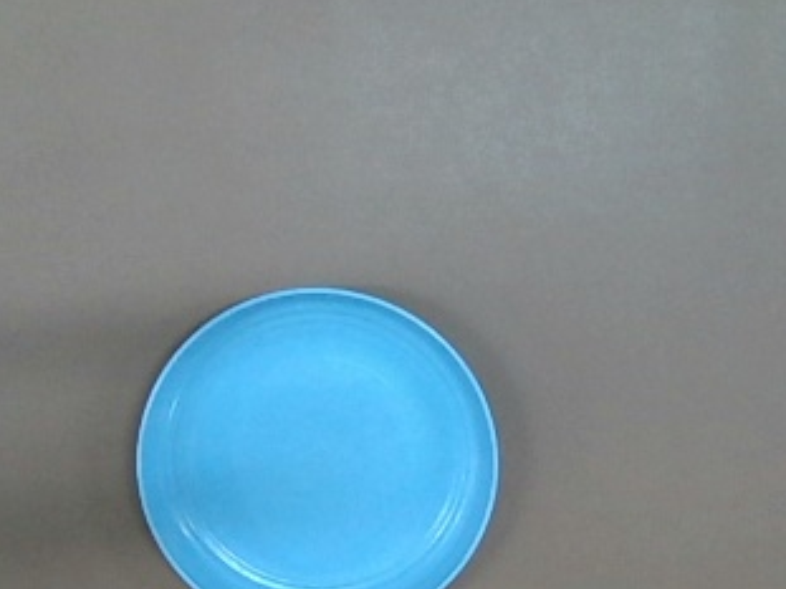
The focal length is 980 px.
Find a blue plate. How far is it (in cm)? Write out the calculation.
Position in the image: (319, 453)
Edge pixels: (137, 462), (496, 462)
Apparent size = 496 − 137 = 359 px
Actual size ≈ 19.6 cm
Distance from the camera = focal length × actual size ÷ apparent size = 980 × 19.6 ÷ 359 = 53.5 cm
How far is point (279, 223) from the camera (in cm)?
52.9
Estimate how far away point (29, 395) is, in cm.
55.0
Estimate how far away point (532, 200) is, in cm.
52.4
